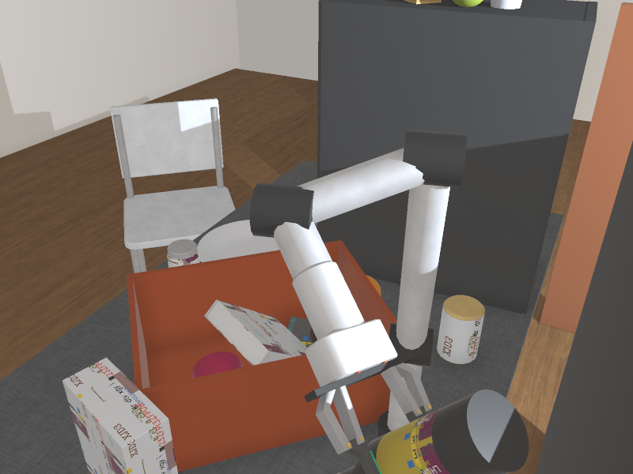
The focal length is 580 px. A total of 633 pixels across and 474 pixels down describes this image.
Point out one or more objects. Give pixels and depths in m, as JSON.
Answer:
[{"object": "book", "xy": [255, 333], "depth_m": 0.903}]

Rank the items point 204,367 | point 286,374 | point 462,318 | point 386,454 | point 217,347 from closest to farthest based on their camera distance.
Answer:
1. point 386,454
2. point 286,374
3. point 204,367
4. point 462,318
5. point 217,347

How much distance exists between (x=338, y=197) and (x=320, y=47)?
2.062 ft

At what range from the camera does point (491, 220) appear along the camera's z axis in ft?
3.742

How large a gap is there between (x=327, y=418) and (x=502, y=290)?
806 millimetres

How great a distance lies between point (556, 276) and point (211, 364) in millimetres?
1810

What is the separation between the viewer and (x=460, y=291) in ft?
4.083

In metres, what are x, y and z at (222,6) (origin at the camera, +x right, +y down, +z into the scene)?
(-0.905, -2.225, 5.642)

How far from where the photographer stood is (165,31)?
16.610 ft

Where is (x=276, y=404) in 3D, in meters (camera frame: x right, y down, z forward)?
(-0.059, 0.249, 0.869)

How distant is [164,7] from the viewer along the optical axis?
4.974 m

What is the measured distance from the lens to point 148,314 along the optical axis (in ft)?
3.503

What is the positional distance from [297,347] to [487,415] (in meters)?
0.592

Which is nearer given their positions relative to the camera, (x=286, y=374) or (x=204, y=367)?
(x=286, y=374)

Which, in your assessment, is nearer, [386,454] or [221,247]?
[386,454]

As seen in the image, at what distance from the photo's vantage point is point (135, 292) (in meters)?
1.038

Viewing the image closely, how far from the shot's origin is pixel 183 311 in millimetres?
1089

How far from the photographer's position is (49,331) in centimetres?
242.5
